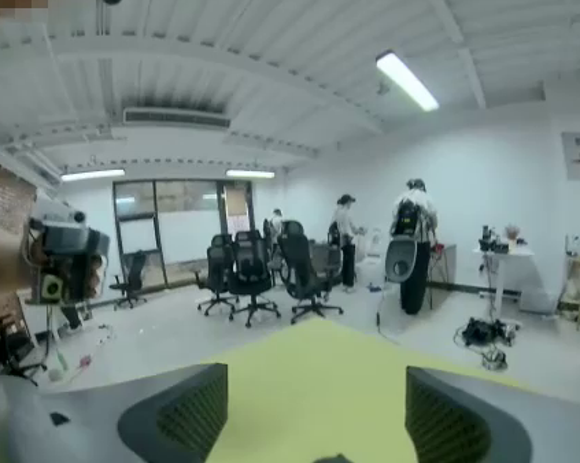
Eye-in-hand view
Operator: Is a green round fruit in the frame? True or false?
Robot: false
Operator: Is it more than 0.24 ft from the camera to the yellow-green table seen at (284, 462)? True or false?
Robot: true
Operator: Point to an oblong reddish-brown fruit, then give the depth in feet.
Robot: No oblong reddish-brown fruit in view, so I can't say.
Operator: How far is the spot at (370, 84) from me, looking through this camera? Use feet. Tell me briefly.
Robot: 8.2 ft, roughly.
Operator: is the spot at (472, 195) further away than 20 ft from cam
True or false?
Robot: false
